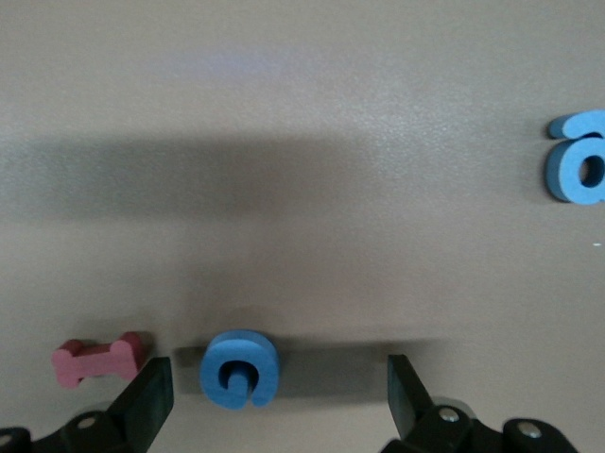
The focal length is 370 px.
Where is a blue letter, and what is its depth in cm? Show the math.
Pixel: (240, 368)
Edges: (199, 370), (279, 370)
Span in pixels = 279 - 199 = 80 px
Real span ≈ 3.1 cm
Distance = focal length × real span / span in pixels = 370 × 3.1 / 80 = 14.3 cm
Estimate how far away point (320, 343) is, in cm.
14.9
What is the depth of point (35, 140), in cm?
13.3
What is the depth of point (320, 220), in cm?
14.0
